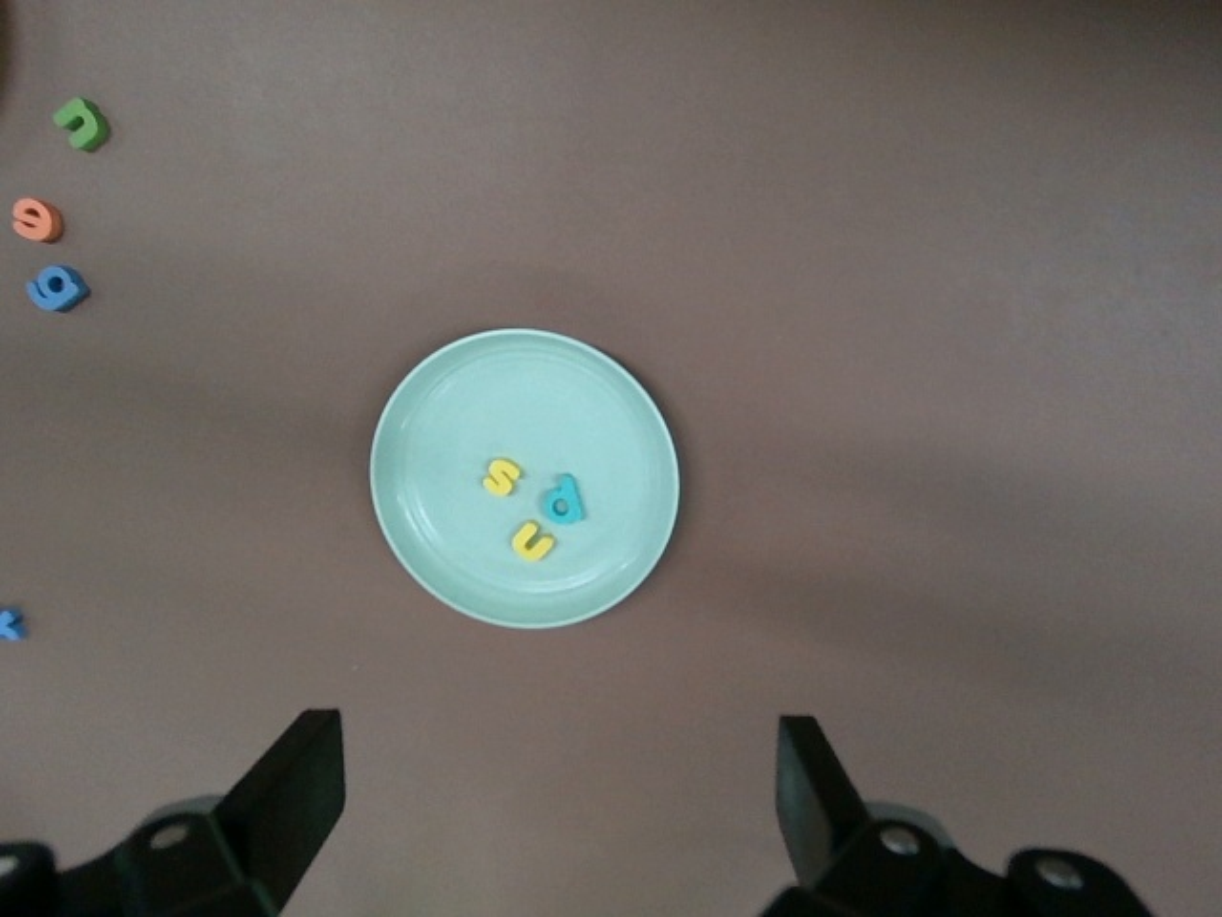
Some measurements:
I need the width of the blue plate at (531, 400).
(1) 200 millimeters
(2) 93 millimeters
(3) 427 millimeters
1
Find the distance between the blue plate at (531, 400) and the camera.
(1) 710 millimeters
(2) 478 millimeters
2
